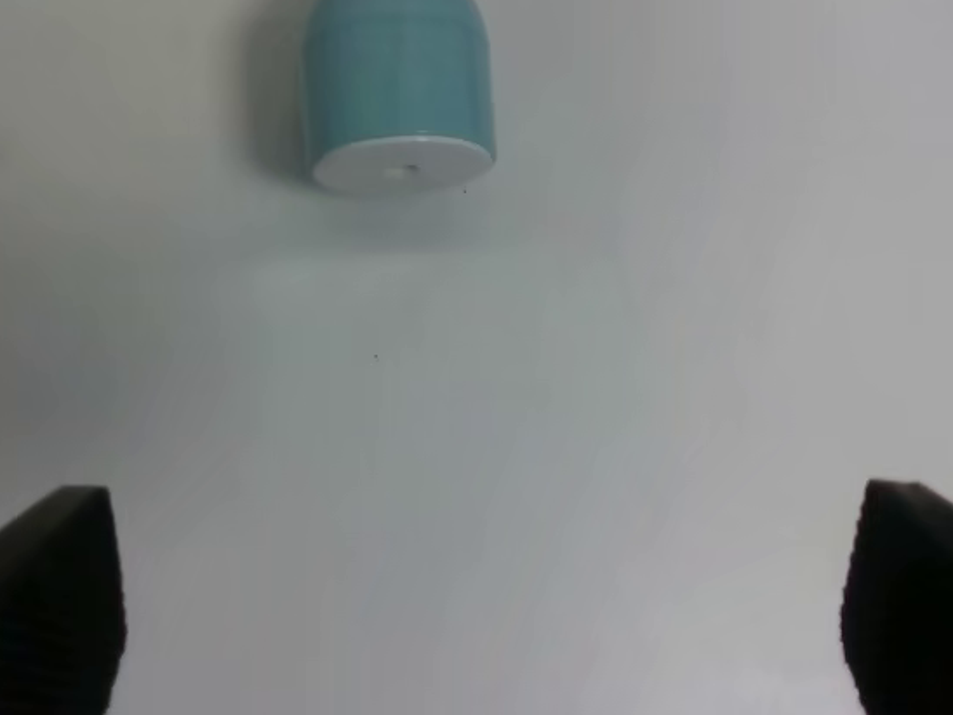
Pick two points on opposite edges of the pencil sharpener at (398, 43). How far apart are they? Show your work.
Actual size ≈ 5.9 cm
Edges: (301, 50), (487, 38)
Size in the image = √((487 - 301)² + (50 - 38)²) = 186 px
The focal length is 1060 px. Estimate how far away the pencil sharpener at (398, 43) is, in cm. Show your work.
Distance from the camera = focal length · actual size / size in the image = 1060 · 5.9 / 186 = 33.6 cm
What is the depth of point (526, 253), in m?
0.403
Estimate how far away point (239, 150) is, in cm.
39.7
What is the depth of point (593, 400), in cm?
39.6
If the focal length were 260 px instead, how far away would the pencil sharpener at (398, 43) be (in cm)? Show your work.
Distance from the camera = focal length · actual size / size in the image = 260 · 5.9 / 186 = 8.2 cm
